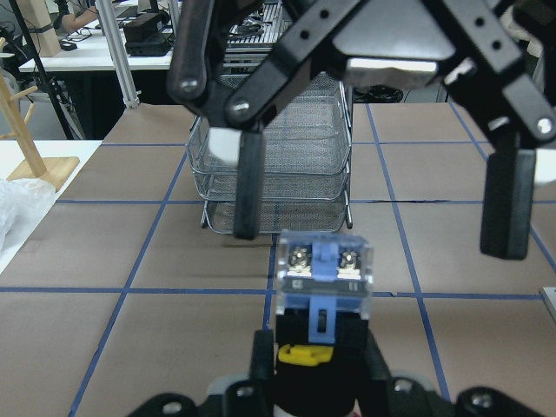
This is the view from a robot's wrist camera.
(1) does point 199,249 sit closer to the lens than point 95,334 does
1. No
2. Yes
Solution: 1. No
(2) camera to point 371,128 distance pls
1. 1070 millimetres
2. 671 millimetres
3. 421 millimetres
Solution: 1. 1070 millimetres
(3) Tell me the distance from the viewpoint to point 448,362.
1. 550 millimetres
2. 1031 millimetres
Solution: 1. 550 millimetres
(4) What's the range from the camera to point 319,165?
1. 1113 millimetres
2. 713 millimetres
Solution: 2. 713 millimetres
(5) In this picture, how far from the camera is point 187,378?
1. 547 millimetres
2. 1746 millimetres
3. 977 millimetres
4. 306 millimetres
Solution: 1. 547 millimetres
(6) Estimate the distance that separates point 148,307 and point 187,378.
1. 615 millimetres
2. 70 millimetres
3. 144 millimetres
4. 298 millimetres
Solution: 3. 144 millimetres
